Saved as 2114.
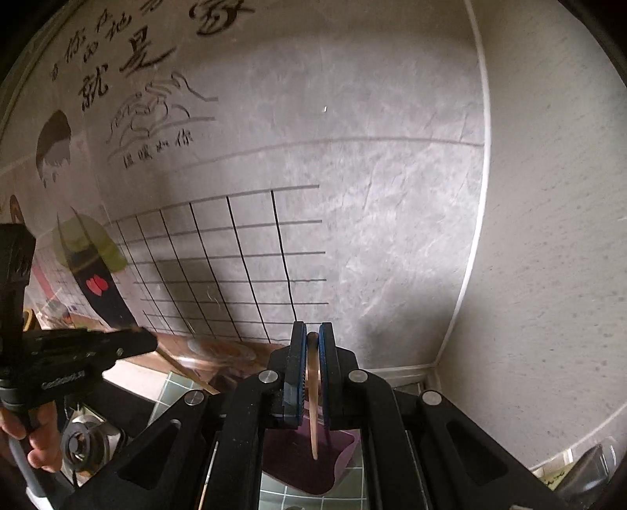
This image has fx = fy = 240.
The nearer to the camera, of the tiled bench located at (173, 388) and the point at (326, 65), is the point at (326, 65).
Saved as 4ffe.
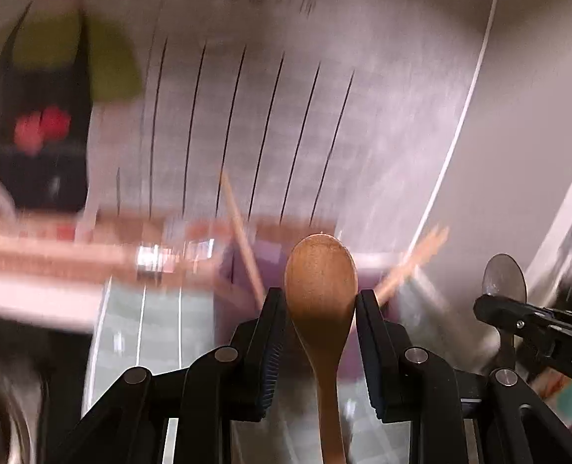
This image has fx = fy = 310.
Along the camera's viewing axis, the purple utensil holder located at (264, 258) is three hundred thirty-seven millimetres out.
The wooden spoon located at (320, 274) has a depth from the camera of one hundred twenty millimetres.
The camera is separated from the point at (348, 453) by two hundred forty-seven millimetres.
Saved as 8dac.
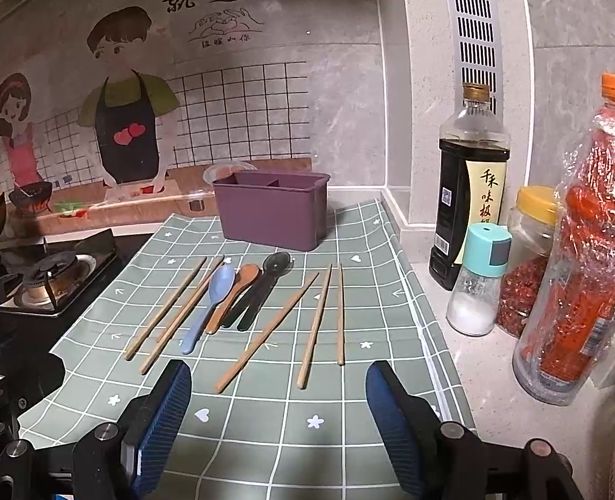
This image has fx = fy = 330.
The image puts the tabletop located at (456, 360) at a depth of three hundred three millimetres.
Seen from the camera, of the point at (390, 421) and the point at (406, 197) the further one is the point at (406, 197).
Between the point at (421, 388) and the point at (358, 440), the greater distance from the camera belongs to the point at (421, 388).
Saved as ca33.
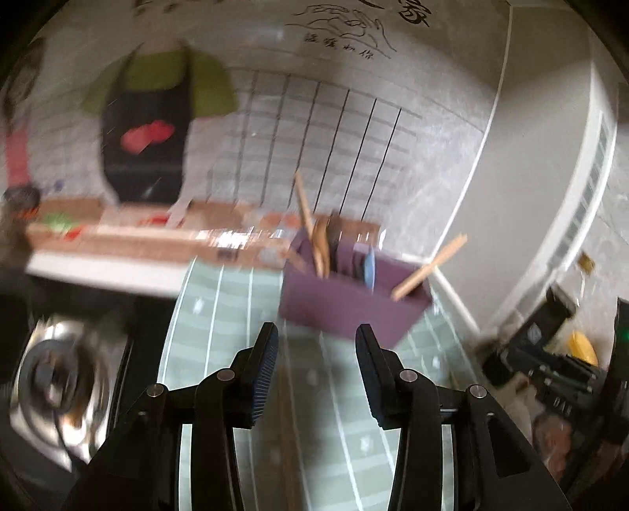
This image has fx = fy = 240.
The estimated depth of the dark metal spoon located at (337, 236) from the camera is three hundred sixteen millimetres.
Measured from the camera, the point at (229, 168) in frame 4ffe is three hundred thirty-three millimetres away.
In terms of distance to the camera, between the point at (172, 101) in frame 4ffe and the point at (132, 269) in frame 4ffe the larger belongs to the point at (132, 269) in frame 4ffe.
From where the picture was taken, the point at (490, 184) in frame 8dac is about three hundred forty-eight millimetres away.
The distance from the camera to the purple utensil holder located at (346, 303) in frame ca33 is two hundred eighty-one millimetres.
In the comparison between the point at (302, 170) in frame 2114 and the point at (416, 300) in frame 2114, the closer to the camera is the point at (302, 170) in frame 2114.
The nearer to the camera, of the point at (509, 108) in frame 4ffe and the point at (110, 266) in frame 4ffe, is the point at (509, 108) in frame 4ffe.
